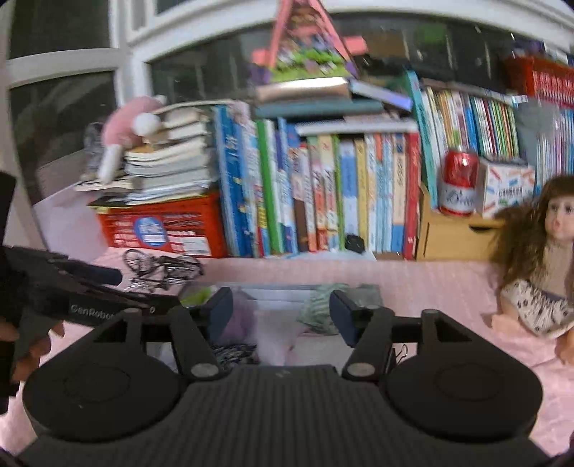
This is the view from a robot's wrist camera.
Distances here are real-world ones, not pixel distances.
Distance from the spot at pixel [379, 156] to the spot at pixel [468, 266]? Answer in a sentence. The distance from the spot at pixel [468, 266] to the spot at pixel [379, 156] is 257 mm.
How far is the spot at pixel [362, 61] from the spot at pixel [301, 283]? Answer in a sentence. The distance from the spot at pixel [362, 61] to the spot at pixel [301, 283] is 415 mm.
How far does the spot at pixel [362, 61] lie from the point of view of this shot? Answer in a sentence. From where the picture was taken, the spot at pixel [362, 61] is about 408 mm away.
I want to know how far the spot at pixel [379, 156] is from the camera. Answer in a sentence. The camera sees the spot at pixel [379, 156] at a depth of 422 mm.
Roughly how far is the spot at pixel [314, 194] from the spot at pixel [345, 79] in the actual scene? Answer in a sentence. A straight line from the spot at pixel [314, 194] to the spot at pixel [345, 79] would be 216 mm long.
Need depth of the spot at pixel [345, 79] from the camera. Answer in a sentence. The distance from the camera to the spot at pixel [345, 79] is 394 mm.
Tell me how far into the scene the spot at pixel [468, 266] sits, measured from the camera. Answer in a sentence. The range from the camera to the spot at pixel [468, 266] is 397 mm.
